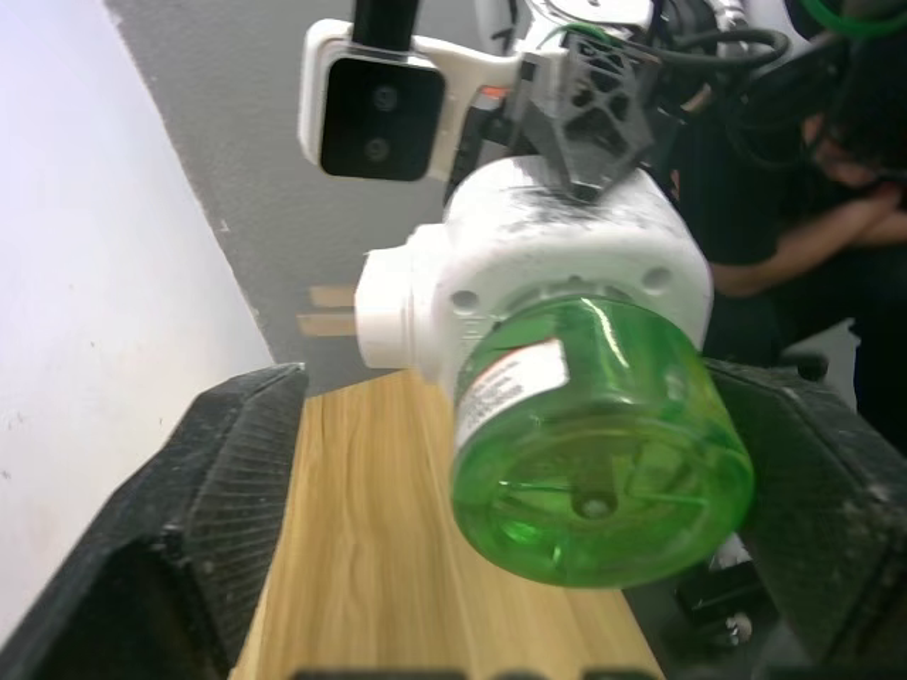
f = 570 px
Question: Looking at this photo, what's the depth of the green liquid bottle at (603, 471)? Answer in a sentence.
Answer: The green liquid bottle at (603, 471) sits about 8.0 cm away.

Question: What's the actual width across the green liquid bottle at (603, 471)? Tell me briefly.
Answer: Approximately 4.0 cm.

